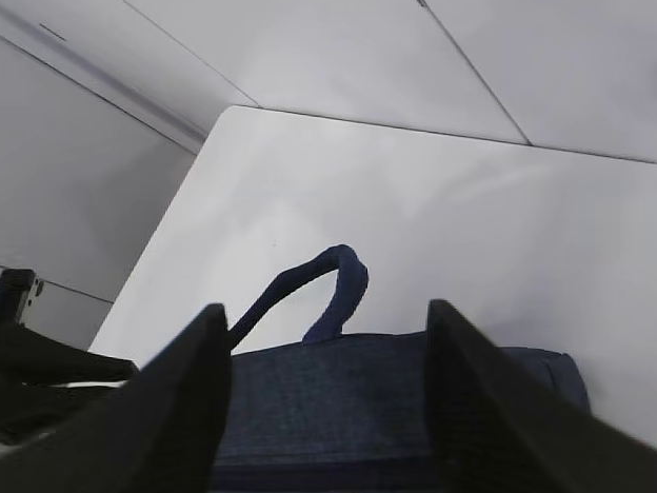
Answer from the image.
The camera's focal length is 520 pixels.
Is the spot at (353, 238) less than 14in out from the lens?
no
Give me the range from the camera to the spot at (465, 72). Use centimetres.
35.5cm, roughly.
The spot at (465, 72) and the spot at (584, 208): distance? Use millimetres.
Roughly 127mm.
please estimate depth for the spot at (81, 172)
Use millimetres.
Roughly 988mm from the viewpoint.
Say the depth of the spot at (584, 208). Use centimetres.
The depth is 36.5cm.
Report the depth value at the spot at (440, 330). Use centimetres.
Maybe 10.3cm.
